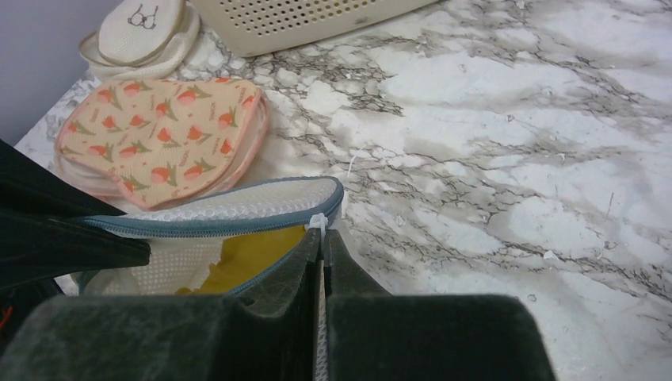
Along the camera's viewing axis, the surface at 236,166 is 35.6cm out.
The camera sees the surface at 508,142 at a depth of 31.7cm.
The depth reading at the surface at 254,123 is 36.5cm.
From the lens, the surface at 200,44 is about 52.0cm away.
